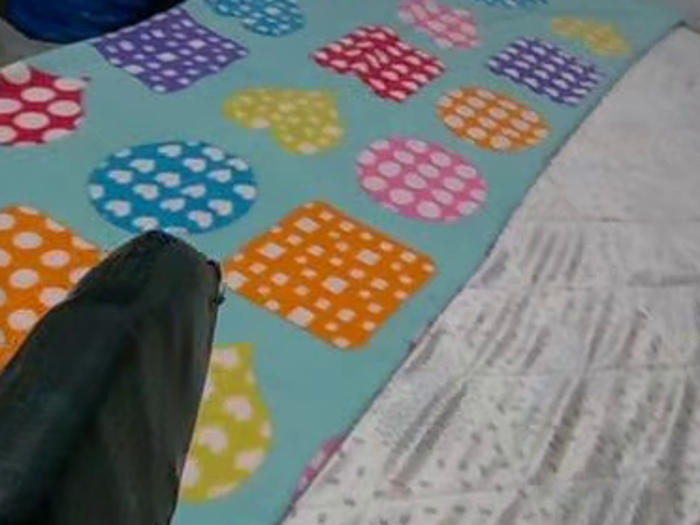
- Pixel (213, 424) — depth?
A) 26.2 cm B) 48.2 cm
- B)
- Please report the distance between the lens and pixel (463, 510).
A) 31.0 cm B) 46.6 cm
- B)
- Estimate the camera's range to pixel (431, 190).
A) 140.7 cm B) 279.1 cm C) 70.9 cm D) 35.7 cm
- C)
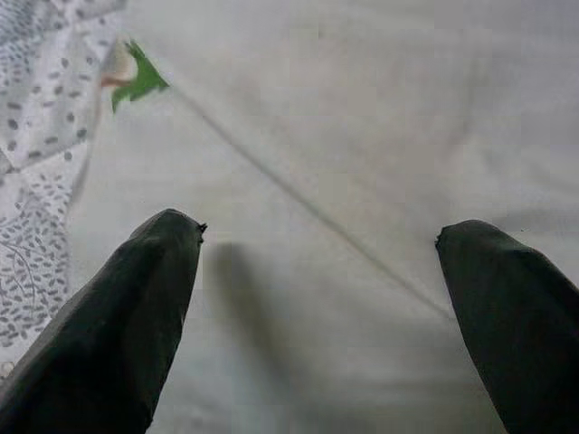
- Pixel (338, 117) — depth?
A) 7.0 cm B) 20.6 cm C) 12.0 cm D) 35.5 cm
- C)
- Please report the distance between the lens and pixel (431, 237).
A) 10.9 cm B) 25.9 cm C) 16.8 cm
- A)
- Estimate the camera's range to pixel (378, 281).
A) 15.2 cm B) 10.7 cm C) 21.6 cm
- B)
